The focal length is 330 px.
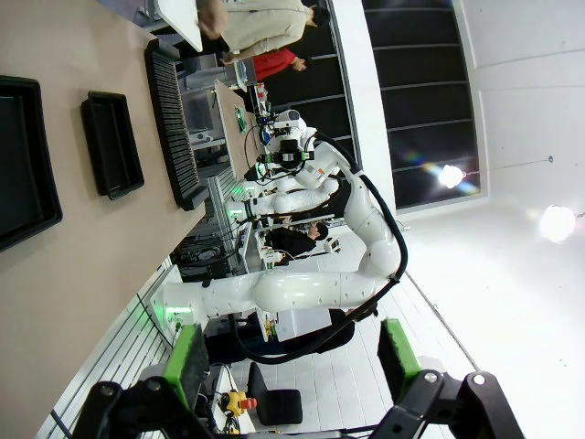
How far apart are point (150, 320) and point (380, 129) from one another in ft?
16.246

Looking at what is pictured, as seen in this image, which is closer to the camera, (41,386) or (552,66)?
(41,386)

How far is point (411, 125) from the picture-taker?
5059 mm

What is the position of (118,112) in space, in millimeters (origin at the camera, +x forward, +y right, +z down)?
(564, -346, -221)

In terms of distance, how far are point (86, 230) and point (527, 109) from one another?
5.095m

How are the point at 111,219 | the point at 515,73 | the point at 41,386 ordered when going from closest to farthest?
the point at 41,386, the point at 111,219, the point at 515,73

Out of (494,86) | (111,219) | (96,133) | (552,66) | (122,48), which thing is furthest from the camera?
(494,86)

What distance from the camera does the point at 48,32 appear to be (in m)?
0.343

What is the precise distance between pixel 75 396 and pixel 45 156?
0.424 metres

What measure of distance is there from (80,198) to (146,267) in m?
0.229

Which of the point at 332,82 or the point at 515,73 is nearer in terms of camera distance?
the point at 515,73

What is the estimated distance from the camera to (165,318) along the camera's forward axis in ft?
2.937

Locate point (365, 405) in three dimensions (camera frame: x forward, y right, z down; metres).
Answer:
(2.503, 0.619, 1.563)

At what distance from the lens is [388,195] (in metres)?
5.439

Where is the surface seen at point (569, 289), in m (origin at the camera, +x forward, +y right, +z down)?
(2.735, 3.116, 0.740)

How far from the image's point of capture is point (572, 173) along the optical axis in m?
3.041

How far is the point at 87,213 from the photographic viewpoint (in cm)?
45.2

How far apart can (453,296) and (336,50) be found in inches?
156.09

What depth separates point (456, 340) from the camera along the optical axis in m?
2.812

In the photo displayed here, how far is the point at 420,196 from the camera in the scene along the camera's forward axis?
17.922 feet

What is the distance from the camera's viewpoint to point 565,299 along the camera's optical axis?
2640mm

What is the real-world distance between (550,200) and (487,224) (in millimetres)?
1167

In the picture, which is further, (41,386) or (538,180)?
(538,180)
